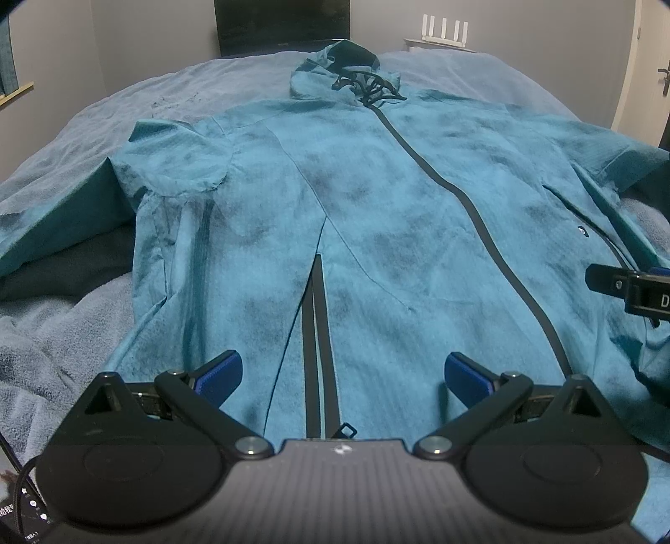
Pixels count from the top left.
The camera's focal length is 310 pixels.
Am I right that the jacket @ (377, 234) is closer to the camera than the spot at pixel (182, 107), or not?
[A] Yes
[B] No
A
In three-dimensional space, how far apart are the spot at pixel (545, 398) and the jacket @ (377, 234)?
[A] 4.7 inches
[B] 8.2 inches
B
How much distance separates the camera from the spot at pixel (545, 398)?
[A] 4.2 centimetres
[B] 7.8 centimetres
B
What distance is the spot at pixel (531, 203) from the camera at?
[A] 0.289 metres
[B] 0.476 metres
A
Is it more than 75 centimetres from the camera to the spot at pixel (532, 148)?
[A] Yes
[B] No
B
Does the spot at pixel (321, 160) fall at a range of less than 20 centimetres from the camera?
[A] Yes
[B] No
B
